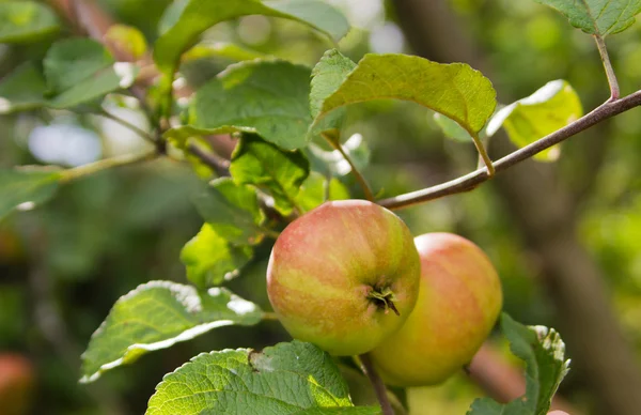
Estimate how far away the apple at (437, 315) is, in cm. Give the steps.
Edges: (462, 236), (405, 386)
Actual size ≈ 6.5 cm
Size in pixels = √((462 - 405)² + (386 - 236)²) = 160 px
Focal length ≈ 1870 px
Distance = focal length · actual size / size in pixels = 1870 · 6.5 / 160 = 76.0 cm
